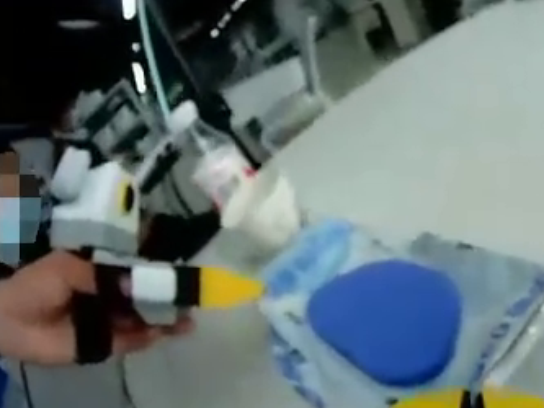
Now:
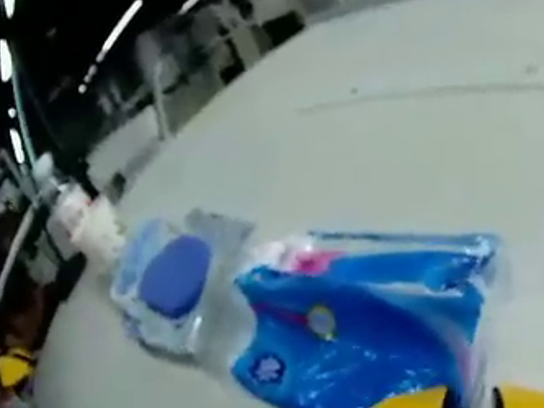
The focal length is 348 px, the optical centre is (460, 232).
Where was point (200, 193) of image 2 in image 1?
[409, 187]
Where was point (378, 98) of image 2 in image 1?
out of view
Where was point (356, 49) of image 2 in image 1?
out of view
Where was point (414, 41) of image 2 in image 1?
out of view
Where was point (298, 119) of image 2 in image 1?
out of view
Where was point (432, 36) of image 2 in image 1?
out of view
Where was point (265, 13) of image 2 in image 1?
out of view
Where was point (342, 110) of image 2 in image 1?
out of view
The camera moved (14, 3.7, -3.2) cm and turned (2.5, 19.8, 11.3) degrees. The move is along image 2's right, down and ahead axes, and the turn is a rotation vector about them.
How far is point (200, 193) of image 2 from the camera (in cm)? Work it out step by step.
Match in image 1: (409, 187)
Lens distortion: too large to triangulate
Depth ≈ 31.1 cm
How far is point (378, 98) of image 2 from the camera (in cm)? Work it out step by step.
Match in image 1: out of view, so can't triangulate
Depth ≈ 33.6 cm
